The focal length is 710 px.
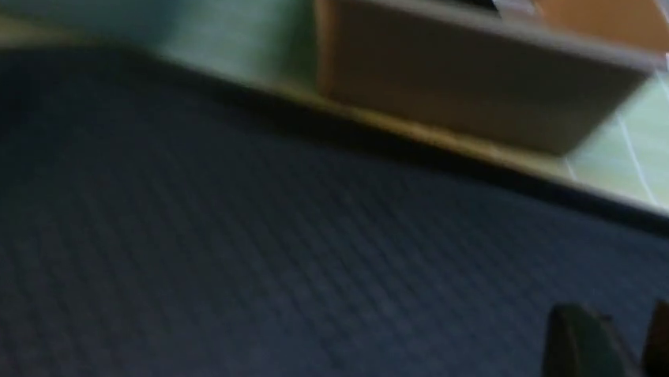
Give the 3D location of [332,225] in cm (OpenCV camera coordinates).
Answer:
(-0.1, 1.8, 34.4)

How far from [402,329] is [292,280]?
0.05 meters

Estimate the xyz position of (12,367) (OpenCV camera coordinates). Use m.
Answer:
(-0.112, 0.062, 0.257)

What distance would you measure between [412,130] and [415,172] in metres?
0.04

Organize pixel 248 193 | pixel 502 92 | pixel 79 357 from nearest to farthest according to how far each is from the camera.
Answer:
1. pixel 79 357
2. pixel 248 193
3. pixel 502 92

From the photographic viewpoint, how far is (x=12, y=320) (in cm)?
27.1

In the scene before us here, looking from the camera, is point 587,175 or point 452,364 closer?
point 452,364

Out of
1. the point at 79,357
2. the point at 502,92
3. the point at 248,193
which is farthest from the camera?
the point at 502,92

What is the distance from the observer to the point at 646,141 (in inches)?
18.66

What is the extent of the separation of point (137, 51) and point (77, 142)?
0.261ft

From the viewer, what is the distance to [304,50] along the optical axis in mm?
474

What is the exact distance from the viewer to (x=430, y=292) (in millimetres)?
323

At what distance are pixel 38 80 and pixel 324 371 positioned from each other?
21.1 cm

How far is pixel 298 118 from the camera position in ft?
1.30

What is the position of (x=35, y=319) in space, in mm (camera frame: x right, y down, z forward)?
(-110, 49, 273)

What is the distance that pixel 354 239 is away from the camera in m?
0.34

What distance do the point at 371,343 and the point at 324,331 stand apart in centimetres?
2.0

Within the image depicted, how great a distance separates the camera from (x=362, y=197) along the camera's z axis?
365mm

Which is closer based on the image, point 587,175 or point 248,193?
point 248,193

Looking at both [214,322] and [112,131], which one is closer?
[214,322]

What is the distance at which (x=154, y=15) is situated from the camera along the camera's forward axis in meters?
0.42

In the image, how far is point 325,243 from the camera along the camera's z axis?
333mm

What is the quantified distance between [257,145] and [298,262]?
3.35 inches
